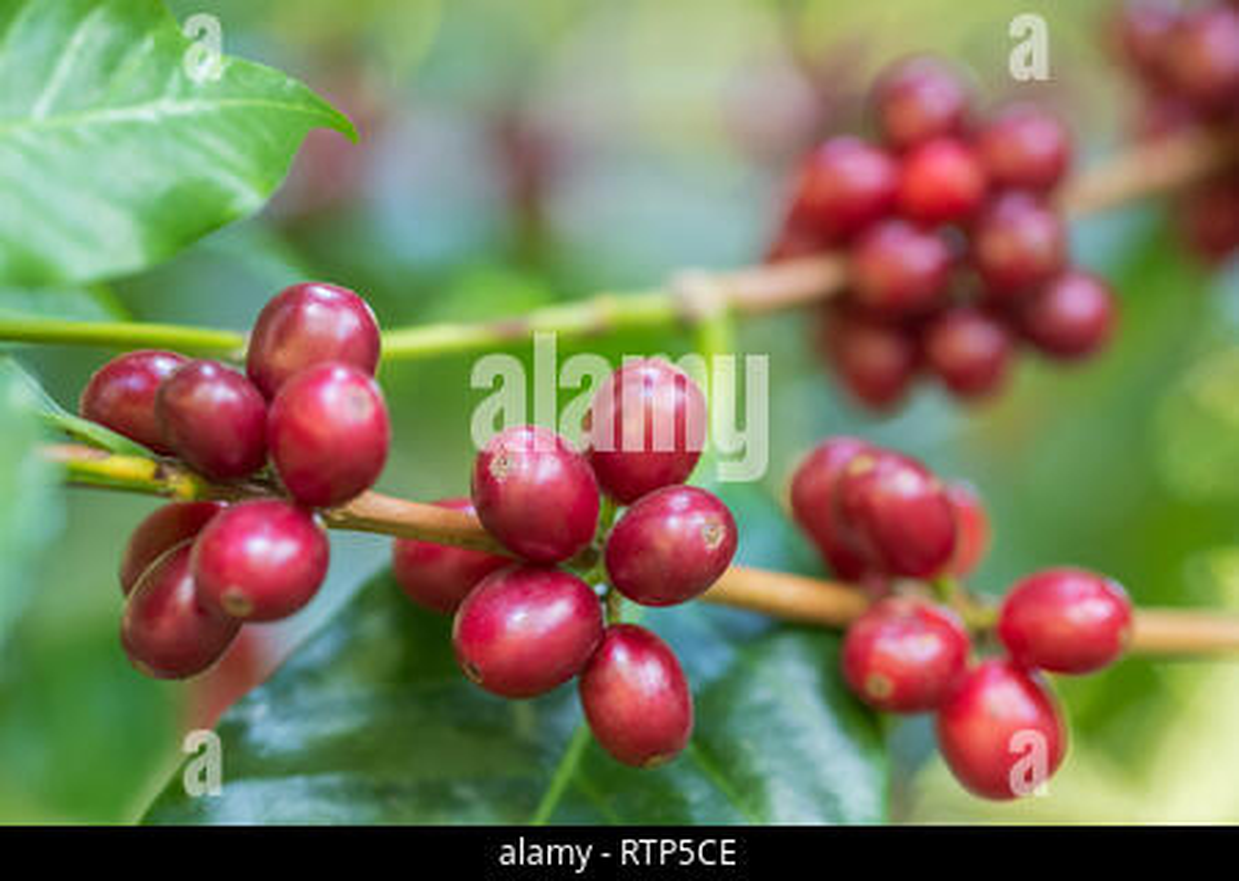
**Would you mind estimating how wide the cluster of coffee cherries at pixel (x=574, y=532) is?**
Around 3 centimeters.

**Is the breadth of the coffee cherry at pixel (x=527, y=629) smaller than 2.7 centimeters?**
Yes.

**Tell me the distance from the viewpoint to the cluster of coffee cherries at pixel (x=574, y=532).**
Around 21 centimeters.

